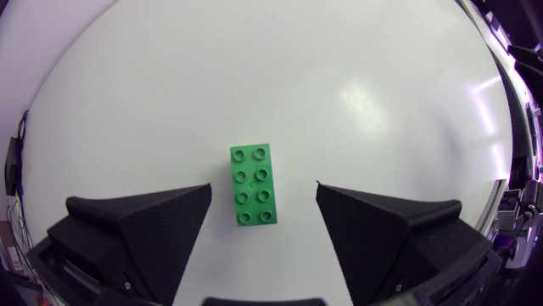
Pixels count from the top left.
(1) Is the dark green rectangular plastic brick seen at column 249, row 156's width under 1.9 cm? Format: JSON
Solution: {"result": false}
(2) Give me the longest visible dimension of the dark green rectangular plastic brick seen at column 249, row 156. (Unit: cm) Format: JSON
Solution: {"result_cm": 6}
